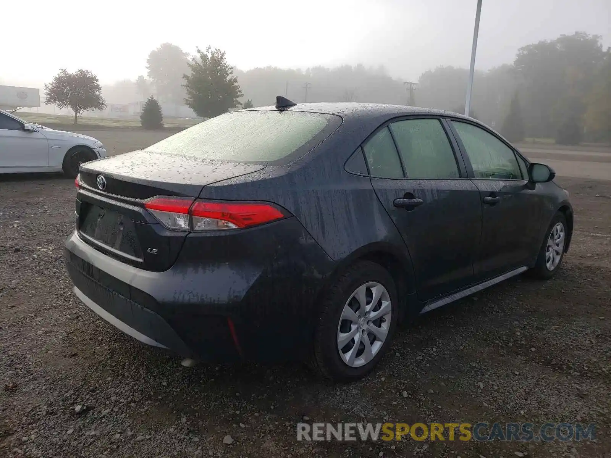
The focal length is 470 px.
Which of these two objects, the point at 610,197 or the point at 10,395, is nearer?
the point at 10,395

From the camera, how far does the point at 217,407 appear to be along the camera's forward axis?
247 cm

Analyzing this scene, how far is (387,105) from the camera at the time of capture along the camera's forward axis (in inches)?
126

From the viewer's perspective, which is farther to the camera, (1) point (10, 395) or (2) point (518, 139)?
(2) point (518, 139)

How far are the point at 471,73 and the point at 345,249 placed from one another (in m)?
19.8

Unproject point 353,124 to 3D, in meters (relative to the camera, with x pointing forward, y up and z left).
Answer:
(2.79, 0.62, -0.28)

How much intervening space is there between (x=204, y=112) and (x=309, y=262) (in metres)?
46.7

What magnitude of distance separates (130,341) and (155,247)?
1.18m

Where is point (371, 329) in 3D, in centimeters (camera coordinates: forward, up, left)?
(271, -57, -38)

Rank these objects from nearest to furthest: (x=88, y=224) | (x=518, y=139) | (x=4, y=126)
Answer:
1. (x=88, y=224)
2. (x=4, y=126)
3. (x=518, y=139)

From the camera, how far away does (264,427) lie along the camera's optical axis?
233 cm

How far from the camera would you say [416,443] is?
7.40 feet

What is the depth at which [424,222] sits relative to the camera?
9.64 ft

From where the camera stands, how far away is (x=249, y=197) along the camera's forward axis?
2.21 metres

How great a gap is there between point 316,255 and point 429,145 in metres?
1.37

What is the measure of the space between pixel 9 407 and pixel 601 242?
6.65 m

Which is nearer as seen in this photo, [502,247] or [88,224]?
[88,224]

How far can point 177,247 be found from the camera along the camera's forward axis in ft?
7.13

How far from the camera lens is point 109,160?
111 inches

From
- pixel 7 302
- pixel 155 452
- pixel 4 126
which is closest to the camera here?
pixel 155 452

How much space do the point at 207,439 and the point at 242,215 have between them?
107cm

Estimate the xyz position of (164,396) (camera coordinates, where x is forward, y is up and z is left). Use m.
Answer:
(2.54, -0.90, 0.75)

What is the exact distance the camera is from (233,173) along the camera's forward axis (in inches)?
92.4
